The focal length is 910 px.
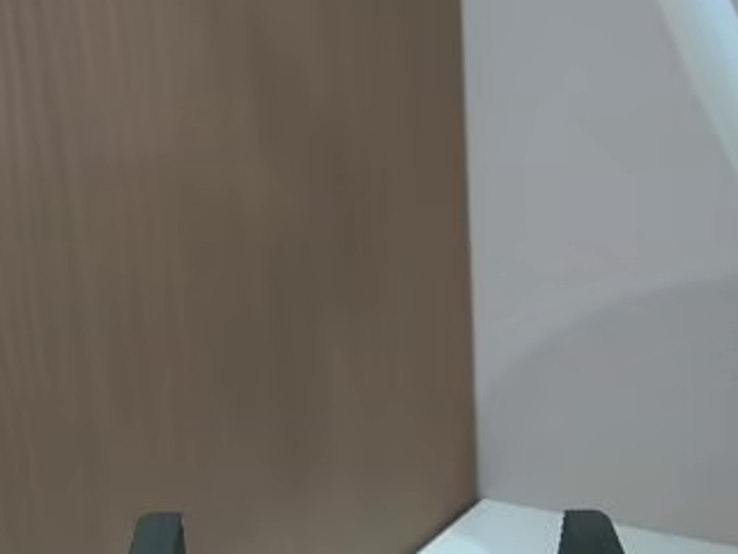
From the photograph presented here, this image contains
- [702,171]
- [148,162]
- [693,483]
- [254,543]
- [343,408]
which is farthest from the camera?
[693,483]

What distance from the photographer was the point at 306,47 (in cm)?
63.2

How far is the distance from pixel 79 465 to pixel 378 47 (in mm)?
396

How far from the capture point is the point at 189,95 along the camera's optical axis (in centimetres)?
53.7

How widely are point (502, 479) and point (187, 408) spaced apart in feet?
1.437

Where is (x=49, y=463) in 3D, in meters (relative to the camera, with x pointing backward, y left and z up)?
(-0.457, 0.166, -0.096)

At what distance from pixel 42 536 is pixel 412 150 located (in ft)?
1.435

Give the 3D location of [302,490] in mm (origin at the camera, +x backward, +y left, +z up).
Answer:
(-647, 48, -155)

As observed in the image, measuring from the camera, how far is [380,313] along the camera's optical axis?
729 mm

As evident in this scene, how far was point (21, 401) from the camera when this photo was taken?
17.42 inches

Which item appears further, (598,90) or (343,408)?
(598,90)

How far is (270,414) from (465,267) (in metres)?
0.300

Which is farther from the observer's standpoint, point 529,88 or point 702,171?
point 529,88

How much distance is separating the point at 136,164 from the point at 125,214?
2.9cm

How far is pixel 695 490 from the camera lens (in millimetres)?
791

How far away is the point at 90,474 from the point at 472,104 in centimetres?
49.7

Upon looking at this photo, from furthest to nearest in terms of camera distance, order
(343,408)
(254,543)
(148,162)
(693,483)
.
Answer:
(693,483) > (343,408) > (254,543) > (148,162)

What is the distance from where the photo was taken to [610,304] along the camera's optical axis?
0.798m

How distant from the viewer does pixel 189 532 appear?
1.798 feet

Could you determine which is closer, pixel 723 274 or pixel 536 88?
pixel 723 274

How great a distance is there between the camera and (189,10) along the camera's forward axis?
536 mm

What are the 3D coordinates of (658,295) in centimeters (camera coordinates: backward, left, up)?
(-77.5, -24.5, -1.6)

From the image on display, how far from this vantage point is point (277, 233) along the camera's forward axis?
0.612 m
